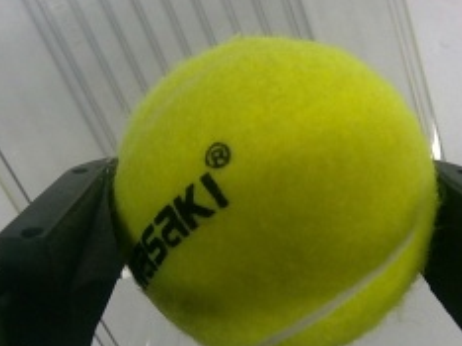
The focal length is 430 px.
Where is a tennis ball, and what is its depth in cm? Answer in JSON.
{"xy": [275, 198], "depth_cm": 7.5}
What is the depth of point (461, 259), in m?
0.090
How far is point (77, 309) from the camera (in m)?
0.081
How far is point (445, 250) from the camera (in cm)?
9.6
